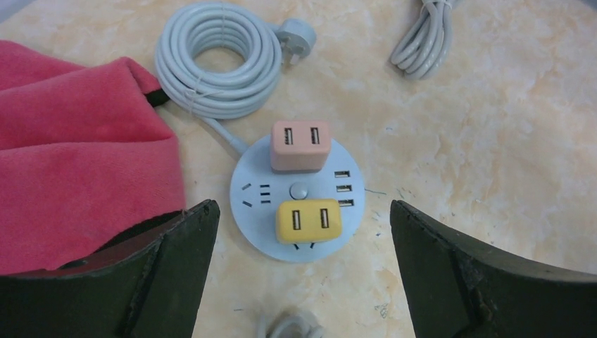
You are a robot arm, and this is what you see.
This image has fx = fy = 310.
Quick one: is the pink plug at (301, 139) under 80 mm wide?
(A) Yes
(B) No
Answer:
(A)
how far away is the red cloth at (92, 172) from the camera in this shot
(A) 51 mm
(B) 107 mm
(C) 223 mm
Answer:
(C)
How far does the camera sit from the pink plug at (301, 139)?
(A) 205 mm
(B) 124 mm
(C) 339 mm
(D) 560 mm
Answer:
(A)
